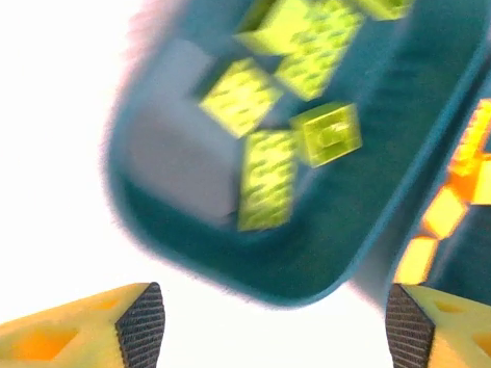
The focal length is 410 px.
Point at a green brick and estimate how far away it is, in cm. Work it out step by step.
Location: (328, 130)
Opposite edges: (320, 106), (337, 157)
Apparent size = √((337 - 320)² + (157 - 106)²) = 54 px
True size ≈ 3.6 cm
Distance = focal length · true size / apparent size = 410 · 3.6 / 54 = 27.3 cm
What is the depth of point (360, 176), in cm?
27.3
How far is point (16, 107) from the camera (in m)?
0.19
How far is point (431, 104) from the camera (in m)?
0.26
